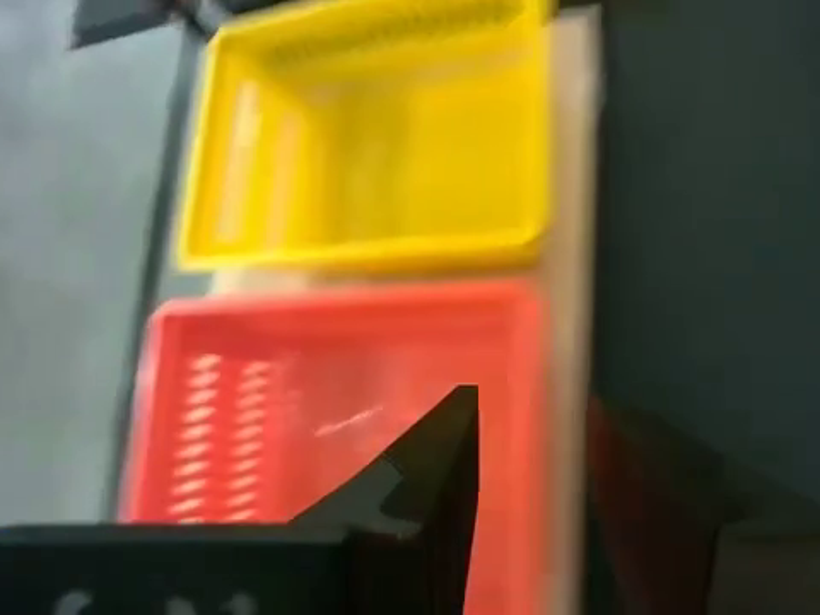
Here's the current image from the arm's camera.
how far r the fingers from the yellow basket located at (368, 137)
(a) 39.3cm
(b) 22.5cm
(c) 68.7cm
b
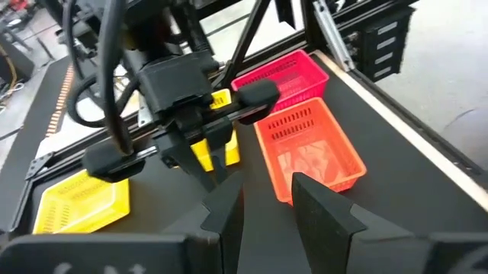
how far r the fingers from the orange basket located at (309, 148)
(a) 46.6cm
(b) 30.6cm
b
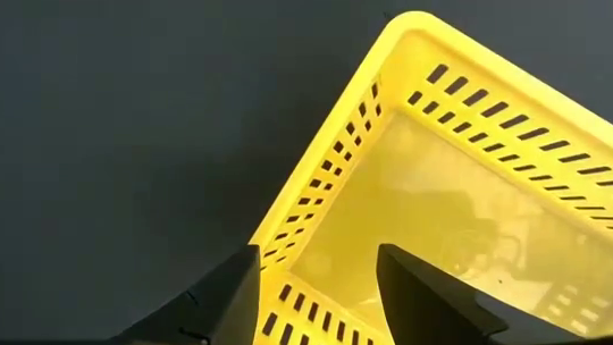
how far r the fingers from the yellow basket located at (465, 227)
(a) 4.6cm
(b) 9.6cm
b
